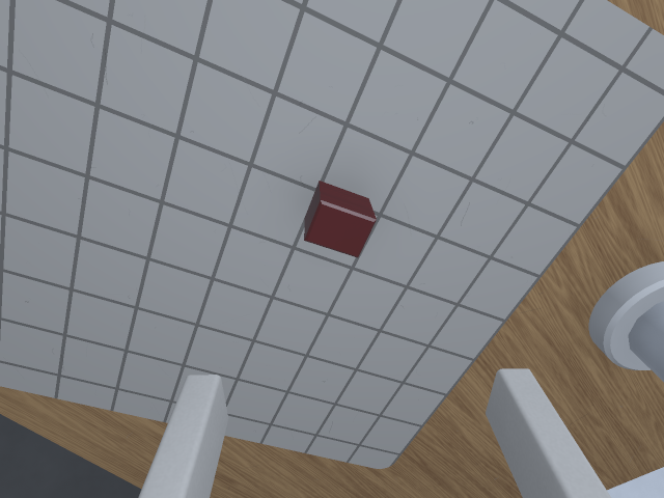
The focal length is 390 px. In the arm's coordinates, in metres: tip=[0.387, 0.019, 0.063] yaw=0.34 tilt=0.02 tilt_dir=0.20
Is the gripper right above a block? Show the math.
Block: pixel (338, 219)
Going straight down, the gripper lands at: (336, 226)
Error right in the image: about 0.001 m
Error up in the image: about 0.004 m
Image right, in the arm's axes = (cos(yaw), sin(yaw)) = (cos(0.34), sin(0.34)) = (0.943, 0.333)
Image up, in the arm's axes = (-sin(yaw), cos(yaw)) = (-0.333, 0.943)
Move = error right * image right + error up * image up = 0.001 * (0.943, 0.333) + 0.004 * (-0.333, 0.943) = (0.000, 0.004) m
Target = tip + move = (0.387, 0.019) + (0.000, 0.004) = (0.387, 0.023) m
Distance to move = sqrt(0.000^2 + 0.004^2) = 0.004 m
Lined up (within 0.02 m)? 0.004 < 0.02, so yes
